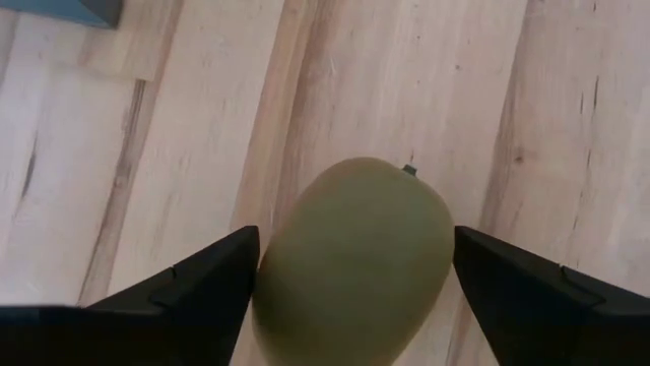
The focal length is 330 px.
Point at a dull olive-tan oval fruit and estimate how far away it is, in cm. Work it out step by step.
Pixel: (358, 259)
Edges: (273, 235), (427, 313)
Size in pixels = sqrt((427 - 273)**2 + (313 - 235)**2) = 173 px
True size ~ 5.1 cm
Depth = focal length * true size / size in pixels = 330 * 5.1 / 173 = 9.7 cm
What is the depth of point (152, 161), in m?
0.128
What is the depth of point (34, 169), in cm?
13.1
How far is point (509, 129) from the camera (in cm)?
11.9
